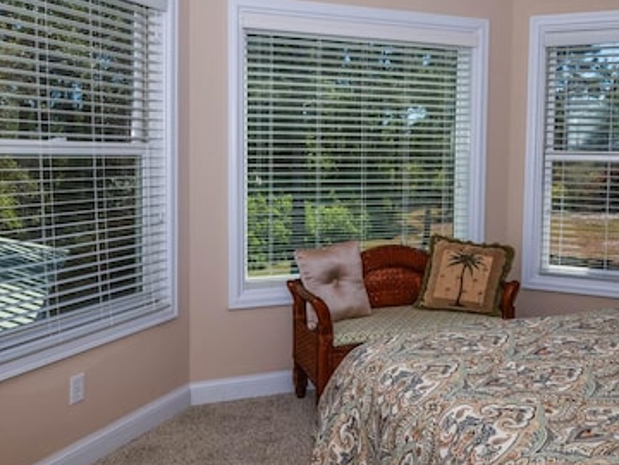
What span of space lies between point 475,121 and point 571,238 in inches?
39.6

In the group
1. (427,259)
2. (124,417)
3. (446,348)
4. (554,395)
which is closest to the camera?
(554,395)

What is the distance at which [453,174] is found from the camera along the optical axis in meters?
3.95

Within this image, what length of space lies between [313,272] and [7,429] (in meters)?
1.55

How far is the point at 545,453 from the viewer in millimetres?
1304

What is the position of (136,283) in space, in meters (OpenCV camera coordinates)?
(-0.86, 0.25, 3.20)

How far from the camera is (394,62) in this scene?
3.72 meters

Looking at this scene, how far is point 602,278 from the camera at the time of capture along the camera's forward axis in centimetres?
379

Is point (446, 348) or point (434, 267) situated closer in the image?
point (446, 348)

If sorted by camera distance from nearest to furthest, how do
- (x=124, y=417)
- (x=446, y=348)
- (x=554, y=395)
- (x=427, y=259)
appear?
1. (x=554, y=395)
2. (x=446, y=348)
3. (x=124, y=417)
4. (x=427, y=259)

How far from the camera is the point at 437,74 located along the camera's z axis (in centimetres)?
381

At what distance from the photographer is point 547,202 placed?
393 centimetres

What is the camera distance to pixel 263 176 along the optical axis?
3.60 metres

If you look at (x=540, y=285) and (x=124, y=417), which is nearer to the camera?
(x=124, y=417)

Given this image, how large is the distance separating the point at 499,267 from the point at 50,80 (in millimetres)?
2499

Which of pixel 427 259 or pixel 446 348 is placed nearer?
pixel 446 348

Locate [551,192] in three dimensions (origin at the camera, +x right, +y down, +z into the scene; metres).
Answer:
(1.61, -0.27, 3.92)

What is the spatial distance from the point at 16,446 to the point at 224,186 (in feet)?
5.17

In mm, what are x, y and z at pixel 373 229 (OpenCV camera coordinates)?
(419, -19, 3872)

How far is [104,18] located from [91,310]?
1.34 m

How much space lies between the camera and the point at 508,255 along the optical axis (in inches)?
138

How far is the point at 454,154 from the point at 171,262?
1.91 m

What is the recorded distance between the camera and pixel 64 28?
105 inches
